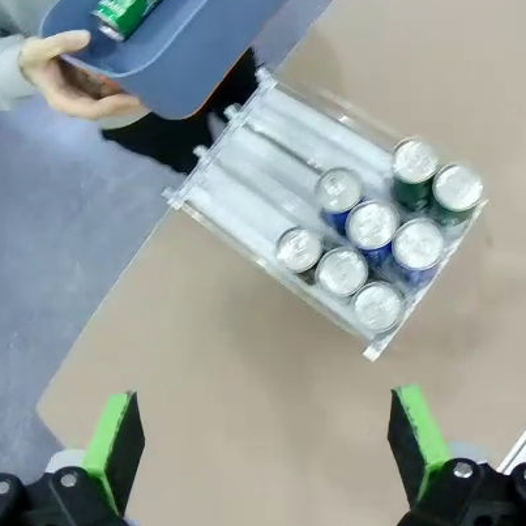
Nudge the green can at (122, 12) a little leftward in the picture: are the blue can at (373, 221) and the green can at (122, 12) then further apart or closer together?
Further apart

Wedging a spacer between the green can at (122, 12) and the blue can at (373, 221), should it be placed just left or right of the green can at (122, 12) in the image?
Right

